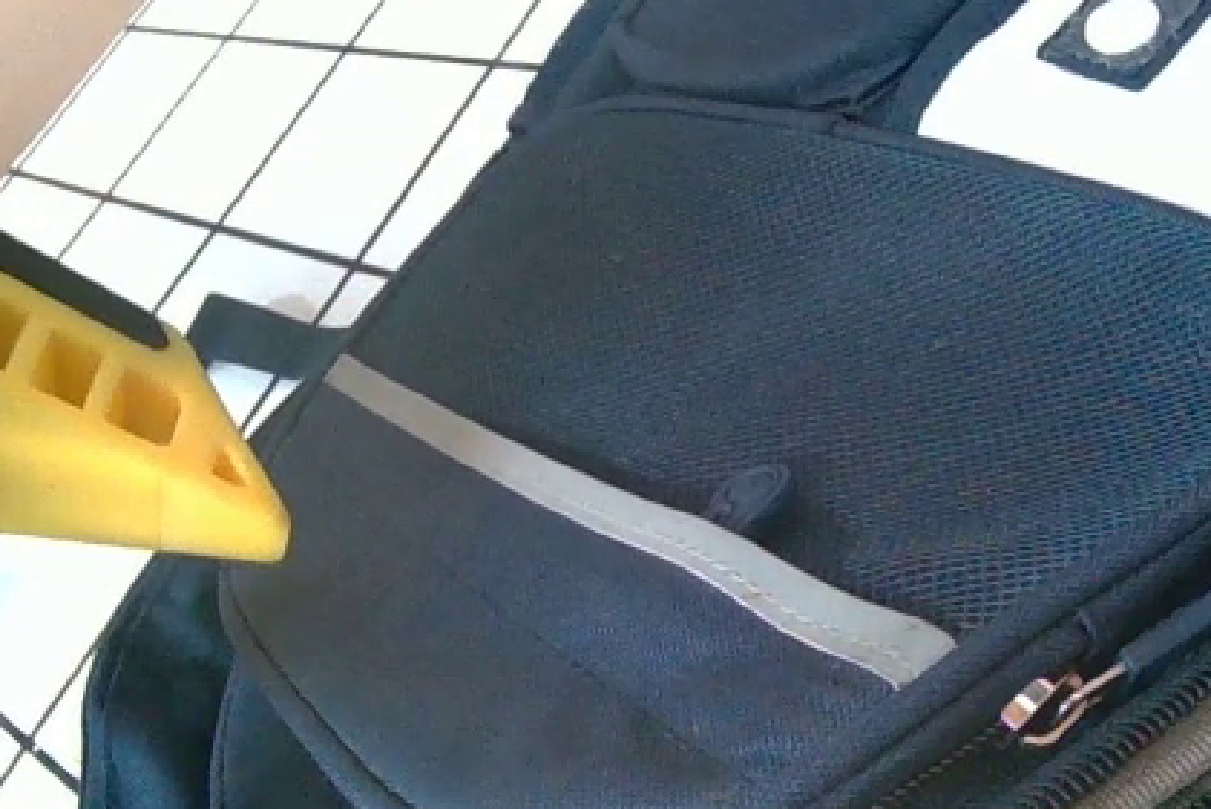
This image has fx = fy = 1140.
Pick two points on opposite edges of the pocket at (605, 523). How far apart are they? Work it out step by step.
Real size ≈ 16.3 cm
Opposite edges: (295, 729), (1108, 190)
Size in pixels = sqrt((1108 - 295)^2 + (729 - 190)^2) = 975 px
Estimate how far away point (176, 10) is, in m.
0.60
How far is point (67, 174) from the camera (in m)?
0.56
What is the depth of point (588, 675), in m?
0.17
